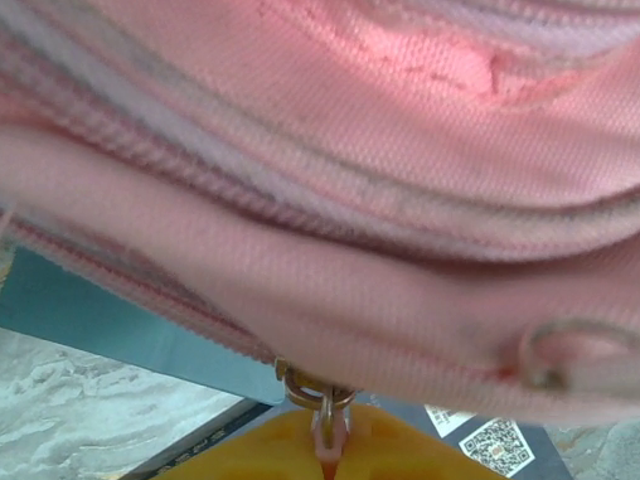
<question>Which object has the greater depth, the point at <81, 384> or the point at <547, 468>?
(1) the point at <81, 384>
(2) the point at <547, 468></question>
<answer>(2)</answer>
<question>What's the camera's distance to the point at <538, 437>?
(1) 20.5 cm
(2) 6.7 cm
(3) 11.7 cm
(4) 3.8 cm</question>
<answer>(1)</answer>
<question>what's the real distance the point at <547, 468> to the point at <137, 359>
(1) 6.0 cm
(2) 10.1 cm
(3) 17.2 cm
(4) 3.5 cm</question>
<answer>(3)</answer>
<question>Tell me the distance between the point at <15, 369> and the point at <538, 437>.
(1) 51.0 cm
(2) 81.6 cm
(3) 31.9 cm
(4) 20.0 cm</question>
<answer>(4)</answer>
<question>What is the direct line distance between the point at <178, 437> and the point at <81, 384>?
(1) 3.7 cm
(2) 1.9 cm</question>
<answer>(1)</answer>
<question>distance camera the point at <15, 369>
(1) 9.3 cm
(2) 15.2 cm</question>
<answer>(2)</answer>
<question>Depth of the point at <137, 359> from the viewer?
(1) 7.7 cm
(2) 15.1 cm</question>
<answer>(2)</answer>
<question>From the camera, how far is the point at <178, 437>?
(1) 9.4 cm
(2) 16.8 cm
(3) 5.2 cm</question>
<answer>(2)</answer>
